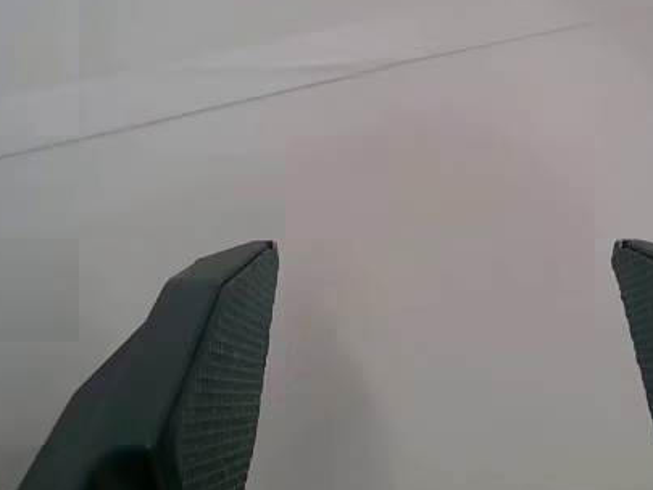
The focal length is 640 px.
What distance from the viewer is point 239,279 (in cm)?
8.5

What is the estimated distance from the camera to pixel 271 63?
22.5cm

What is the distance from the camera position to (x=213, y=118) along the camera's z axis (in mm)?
204

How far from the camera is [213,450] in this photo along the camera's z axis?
72 mm

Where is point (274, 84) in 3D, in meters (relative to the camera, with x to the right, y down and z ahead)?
(-0.017, -0.055, 0.218)

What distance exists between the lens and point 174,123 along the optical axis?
20.2cm

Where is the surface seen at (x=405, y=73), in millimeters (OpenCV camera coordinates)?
(29, -63, 229)

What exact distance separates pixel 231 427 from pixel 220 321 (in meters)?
0.013

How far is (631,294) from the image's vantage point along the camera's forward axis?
0.311 feet

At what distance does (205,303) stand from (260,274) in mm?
22

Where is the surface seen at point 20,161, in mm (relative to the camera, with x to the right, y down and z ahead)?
(-86, -24, 186)

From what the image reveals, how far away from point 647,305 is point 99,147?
0.158 meters

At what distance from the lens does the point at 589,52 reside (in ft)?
0.820

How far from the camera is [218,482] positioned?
0.073m

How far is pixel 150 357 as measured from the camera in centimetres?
6.9
